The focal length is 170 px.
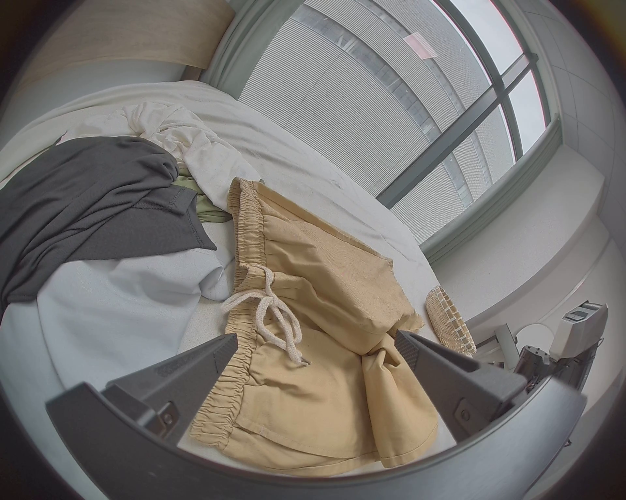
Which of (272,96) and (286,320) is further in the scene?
(272,96)

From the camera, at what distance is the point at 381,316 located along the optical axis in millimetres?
188

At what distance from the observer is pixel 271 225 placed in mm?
186

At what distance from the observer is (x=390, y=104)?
0.865 metres

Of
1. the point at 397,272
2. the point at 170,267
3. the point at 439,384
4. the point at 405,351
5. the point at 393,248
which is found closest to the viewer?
the point at 439,384

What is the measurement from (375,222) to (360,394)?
0.654 meters

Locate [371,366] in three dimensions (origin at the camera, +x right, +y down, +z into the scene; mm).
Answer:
(79, 155, 191)

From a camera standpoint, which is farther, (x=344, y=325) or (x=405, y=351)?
(x=344, y=325)

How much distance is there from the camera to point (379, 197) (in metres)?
1.388

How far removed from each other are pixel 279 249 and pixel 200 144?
0.724 feet

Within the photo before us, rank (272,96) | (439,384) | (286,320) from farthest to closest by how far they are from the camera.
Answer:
(272,96) → (286,320) → (439,384)

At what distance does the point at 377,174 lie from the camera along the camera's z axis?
125.3 centimetres

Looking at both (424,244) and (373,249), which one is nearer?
(373,249)

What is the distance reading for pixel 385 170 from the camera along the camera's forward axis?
4.014 feet

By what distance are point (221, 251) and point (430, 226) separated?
1.877m

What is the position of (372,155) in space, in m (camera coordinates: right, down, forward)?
(0.456, -0.719, 1.136)

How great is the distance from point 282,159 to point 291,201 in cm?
26.0

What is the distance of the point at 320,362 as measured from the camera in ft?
0.581

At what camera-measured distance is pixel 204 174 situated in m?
0.200

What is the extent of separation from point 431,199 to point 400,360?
5.180 ft

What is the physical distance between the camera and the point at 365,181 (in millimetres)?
1288

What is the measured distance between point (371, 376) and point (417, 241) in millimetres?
1816

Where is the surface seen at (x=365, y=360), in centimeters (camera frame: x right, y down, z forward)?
(7.5, 15.5, 20.4)
